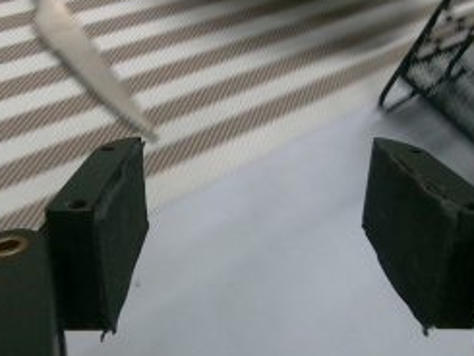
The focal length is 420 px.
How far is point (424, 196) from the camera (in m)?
0.08
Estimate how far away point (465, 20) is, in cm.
27.4
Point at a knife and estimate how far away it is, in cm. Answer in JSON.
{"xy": [74, 37], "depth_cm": 21.8}
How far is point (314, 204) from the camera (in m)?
0.18
